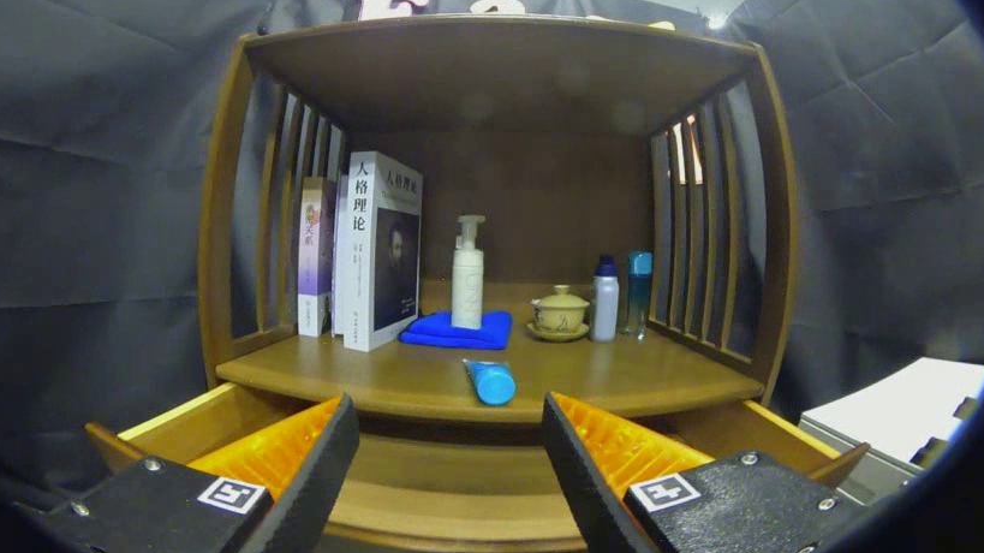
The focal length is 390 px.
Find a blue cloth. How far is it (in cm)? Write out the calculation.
Position in the image: (433, 331)
Edges: (406, 330), (510, 330)
Span in the image = 510 − 406 = 104 px
True span ≈ 13.7 cm
Distance = focal length × true span ÷ span in the image = 390 × 13.7 ÷ 104 = 51.4 cm
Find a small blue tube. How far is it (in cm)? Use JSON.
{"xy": [492, 379], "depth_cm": 29.2}
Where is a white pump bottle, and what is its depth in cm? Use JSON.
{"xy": [465, 256], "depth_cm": 53.8}
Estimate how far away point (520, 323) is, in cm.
62.8
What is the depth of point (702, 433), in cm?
29.8
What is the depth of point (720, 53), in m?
0.292
